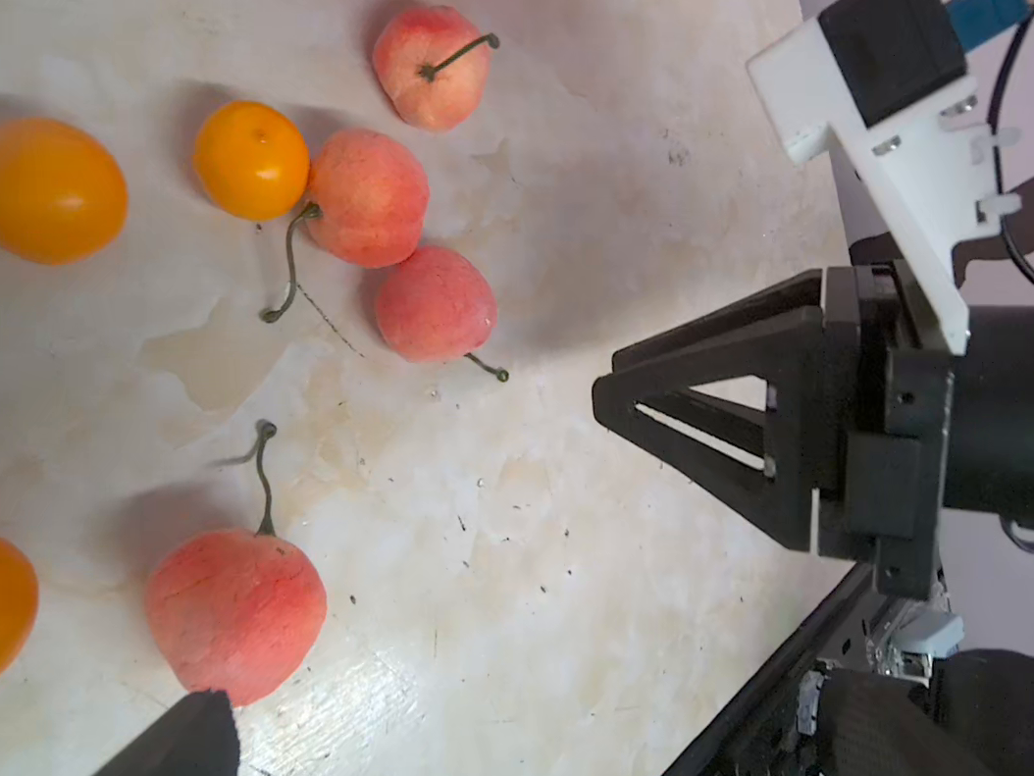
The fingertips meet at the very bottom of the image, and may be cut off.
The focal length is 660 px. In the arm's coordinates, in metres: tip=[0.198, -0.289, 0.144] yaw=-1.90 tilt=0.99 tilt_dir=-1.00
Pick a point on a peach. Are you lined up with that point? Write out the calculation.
Peach: at (235, 615)
Going straight down, the gripper lands at: (258, 655)
Offset right in the picture ≈ -0.006 m
Offset up in the picture ≈ 0.009 m
Picture right, in the arm's axes = (cos(yaw), sin(yaw)) = (cos(-1.90), sin(-1.90)) = (-0.323, -0.946)
Picture up, in the arm's axes = (-sin(yaw), cos(yaw)) = (0.946, -0.323)
Move = offset right × picture right + offset up × picture up = -0.006 × (-0.323, -0.946) + 0.009 × (0.946, -0.323) = (0.010, 0.003) m
New position = tip + move = (0.198, -0.289) + (0.010, 0.003) = (0.208, -0.286) m
Distance to move = √(0.010² + 0.003²) = 0.010 m
Lined up (within 0.02 m)? 0.010 < 0.02, so yes
